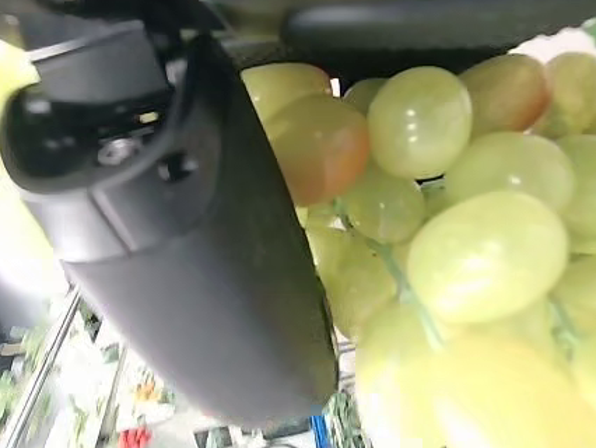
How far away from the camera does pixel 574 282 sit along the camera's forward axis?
8.3 centimetres

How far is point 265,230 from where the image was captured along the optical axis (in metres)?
0.062

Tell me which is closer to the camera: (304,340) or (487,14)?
(487,14)

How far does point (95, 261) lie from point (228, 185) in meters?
0.020

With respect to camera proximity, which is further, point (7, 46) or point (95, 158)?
point (7, 46)

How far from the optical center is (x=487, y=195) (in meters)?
0.077

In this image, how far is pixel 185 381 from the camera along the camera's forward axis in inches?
2.86

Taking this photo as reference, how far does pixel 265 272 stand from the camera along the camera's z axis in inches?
2.54

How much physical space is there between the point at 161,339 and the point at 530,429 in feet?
0.195

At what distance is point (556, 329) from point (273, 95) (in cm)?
7.2

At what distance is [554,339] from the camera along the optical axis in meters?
0.079

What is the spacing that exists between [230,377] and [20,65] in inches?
3.21

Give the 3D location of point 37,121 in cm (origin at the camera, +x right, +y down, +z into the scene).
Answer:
(-3.3, -1.3, 5.4)

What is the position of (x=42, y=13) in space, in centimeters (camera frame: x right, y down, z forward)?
(-3.0, -2.5, 5.0)

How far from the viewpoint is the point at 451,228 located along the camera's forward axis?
7.5 centimetres

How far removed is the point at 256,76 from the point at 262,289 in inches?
1.93

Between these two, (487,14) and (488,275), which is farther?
(488,275)

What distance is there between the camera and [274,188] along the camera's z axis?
0.065 m

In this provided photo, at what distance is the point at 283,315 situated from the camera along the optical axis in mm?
71

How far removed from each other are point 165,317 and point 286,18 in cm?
4.5

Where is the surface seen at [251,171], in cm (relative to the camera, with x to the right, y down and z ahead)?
(-0.7, -0.8, 5.9)
